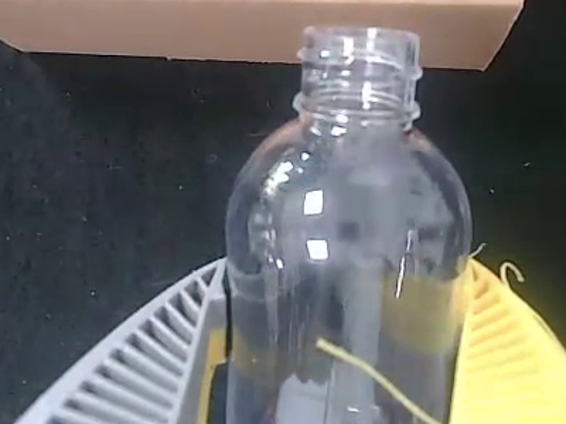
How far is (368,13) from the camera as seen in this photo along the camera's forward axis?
6.24 inches

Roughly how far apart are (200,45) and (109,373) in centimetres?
12.8

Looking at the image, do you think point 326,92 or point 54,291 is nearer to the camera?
point 326,92

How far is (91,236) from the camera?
0.22m

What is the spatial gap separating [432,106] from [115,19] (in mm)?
99

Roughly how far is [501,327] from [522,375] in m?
0.01

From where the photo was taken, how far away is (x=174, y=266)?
213 millimetres

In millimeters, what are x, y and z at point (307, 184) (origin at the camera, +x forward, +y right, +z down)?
(105, 4, -5)

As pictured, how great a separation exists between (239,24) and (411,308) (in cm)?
10.5

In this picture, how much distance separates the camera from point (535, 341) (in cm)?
10.1

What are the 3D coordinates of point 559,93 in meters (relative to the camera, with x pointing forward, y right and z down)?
(0.196, 0.086, -0.037)

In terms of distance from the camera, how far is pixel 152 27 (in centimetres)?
18.8

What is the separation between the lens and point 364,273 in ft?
0.33

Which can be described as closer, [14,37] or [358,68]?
[358,68]

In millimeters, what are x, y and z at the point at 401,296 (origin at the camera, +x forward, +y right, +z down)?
(102, 19, 13)

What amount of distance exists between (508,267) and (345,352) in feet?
0.36

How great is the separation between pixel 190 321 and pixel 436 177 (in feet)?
0.16

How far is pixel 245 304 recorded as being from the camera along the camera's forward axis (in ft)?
0.36

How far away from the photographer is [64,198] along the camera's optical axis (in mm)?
223

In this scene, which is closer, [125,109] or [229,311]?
[229,311]

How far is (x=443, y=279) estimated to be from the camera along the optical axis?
10.6cm
